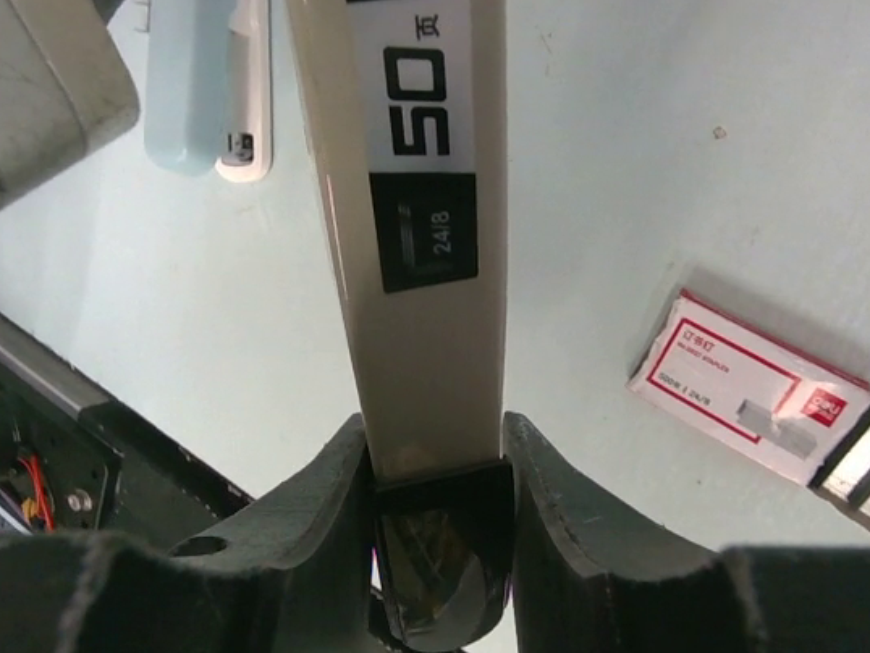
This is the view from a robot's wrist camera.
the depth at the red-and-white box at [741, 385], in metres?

0.211 m

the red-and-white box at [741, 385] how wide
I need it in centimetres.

3.9 cm

